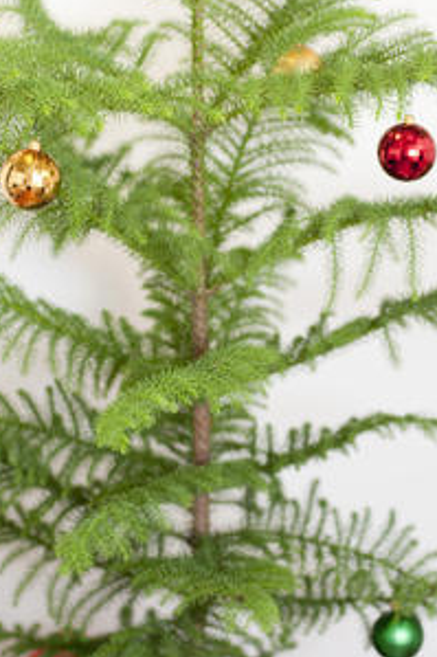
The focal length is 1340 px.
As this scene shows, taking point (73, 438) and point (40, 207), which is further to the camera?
point (73, 438)

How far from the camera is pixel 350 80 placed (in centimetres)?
138

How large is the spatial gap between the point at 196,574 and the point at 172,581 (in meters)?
0.03

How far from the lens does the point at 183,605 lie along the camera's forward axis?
5.46 feet

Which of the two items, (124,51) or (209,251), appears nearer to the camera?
(209,251)

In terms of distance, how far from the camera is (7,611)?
7.13 ft

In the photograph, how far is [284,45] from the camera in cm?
153

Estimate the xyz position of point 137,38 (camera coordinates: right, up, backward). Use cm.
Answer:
(-13, 45, -206)

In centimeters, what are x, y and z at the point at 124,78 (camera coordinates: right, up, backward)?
(-11, 28, -149)

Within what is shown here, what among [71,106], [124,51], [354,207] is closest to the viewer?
[71,106]

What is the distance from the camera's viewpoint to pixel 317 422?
92.4 inches

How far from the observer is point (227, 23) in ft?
5.66

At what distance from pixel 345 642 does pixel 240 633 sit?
81 centimetres

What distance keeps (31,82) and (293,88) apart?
0.27 metres

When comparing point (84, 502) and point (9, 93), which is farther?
point (84, 502)

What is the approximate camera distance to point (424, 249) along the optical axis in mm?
2296

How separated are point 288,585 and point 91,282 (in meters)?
0.70

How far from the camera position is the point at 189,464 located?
1.77 meters

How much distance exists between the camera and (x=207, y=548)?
1.73m

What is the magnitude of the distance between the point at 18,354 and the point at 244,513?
1.44 feet

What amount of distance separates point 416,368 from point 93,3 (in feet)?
2.86

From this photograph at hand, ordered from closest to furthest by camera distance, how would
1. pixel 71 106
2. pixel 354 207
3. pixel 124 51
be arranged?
pixel 71 106 → pixel 354 207 → pixel 124 51

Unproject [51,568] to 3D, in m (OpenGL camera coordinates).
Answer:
(-0.26, -0.38, -2.15)
